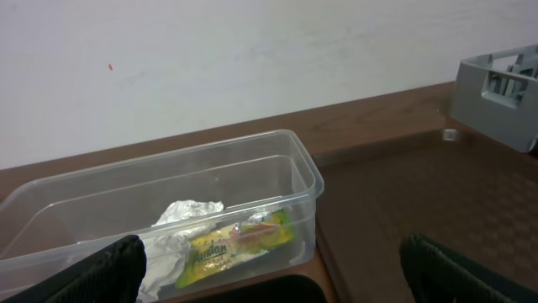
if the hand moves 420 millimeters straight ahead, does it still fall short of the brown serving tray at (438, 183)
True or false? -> False
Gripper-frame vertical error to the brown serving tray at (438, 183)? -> Down 0.124 meters
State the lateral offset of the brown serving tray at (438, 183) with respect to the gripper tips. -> Right 0.222 meters
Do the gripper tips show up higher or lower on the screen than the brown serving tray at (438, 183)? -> Lower
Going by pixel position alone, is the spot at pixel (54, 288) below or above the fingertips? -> Below
